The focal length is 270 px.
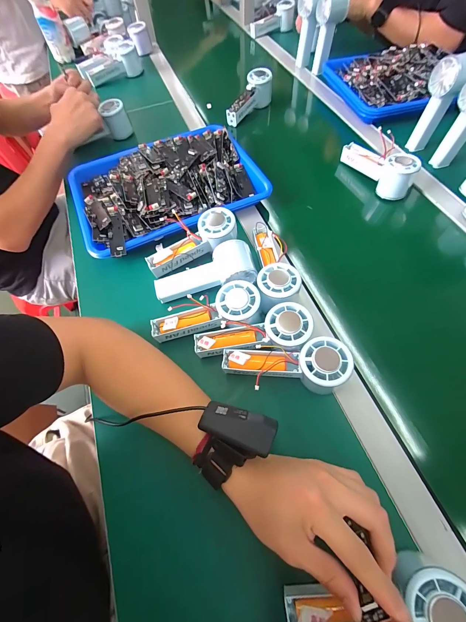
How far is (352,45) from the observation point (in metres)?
0.81

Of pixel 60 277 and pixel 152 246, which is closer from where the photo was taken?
pixel 152 246

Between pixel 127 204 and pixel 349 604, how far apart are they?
0.53m

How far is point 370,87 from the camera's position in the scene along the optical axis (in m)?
0.61

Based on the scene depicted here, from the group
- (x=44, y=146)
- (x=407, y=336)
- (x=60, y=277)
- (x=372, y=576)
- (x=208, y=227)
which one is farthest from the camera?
(x=407, y=336)

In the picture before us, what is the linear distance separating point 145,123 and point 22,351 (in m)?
0.71

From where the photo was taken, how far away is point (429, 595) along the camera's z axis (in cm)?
21.0

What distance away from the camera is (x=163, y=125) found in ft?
2.36

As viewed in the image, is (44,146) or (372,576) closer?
(372,576)

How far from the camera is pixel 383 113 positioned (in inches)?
23.23

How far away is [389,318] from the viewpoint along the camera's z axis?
1.15 meters

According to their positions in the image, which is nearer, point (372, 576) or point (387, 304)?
point (372, 576)

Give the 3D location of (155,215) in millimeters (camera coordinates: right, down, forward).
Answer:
(-128, -156, 441)

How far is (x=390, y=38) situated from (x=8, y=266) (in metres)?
1.23

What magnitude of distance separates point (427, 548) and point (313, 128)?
1.04 m

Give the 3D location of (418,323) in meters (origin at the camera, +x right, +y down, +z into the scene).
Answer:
(0.727, 0.048, 1.050)

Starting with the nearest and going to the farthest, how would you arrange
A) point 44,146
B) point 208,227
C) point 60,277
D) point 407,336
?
point 208,227 < point 44,146 < point 60,277 < point 407,336

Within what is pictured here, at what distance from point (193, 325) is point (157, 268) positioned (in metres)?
0.12

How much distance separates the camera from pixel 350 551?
200mm

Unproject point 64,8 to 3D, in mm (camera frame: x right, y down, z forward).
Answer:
(-545, -978, 870)

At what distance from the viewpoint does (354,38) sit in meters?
0.79

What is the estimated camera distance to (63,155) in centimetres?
53.4

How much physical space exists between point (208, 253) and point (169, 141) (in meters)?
0.28
